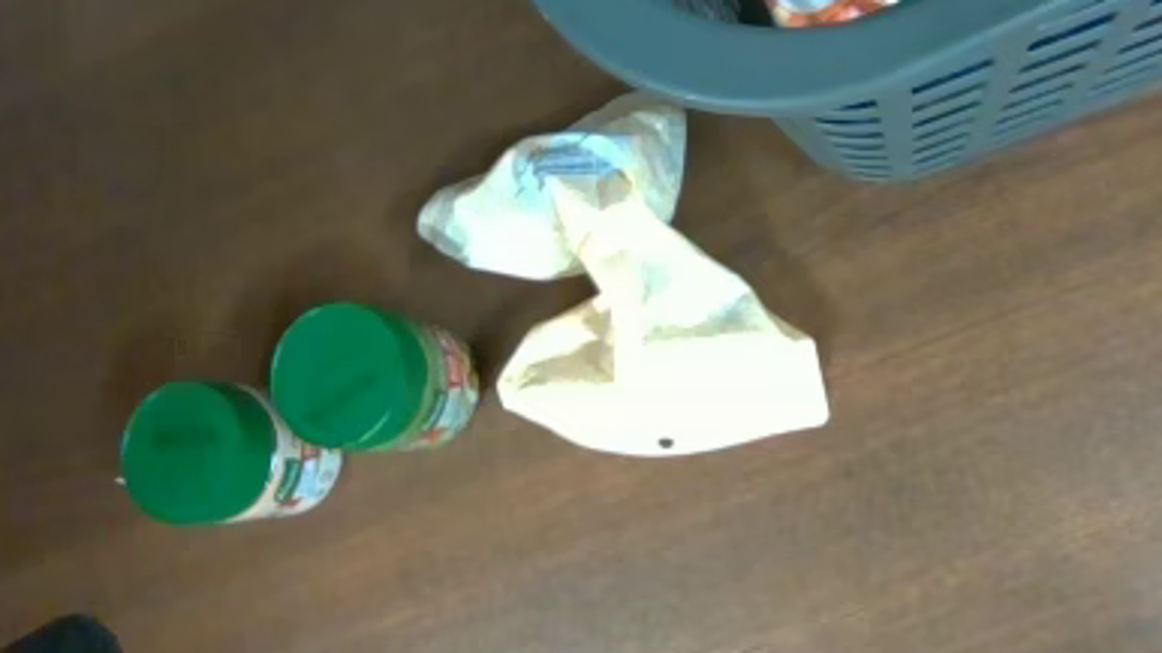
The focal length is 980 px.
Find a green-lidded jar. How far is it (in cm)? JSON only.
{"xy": [374, 383], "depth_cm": 43.1}
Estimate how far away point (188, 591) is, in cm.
53.2
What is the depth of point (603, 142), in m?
0.462
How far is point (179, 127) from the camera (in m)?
0.572
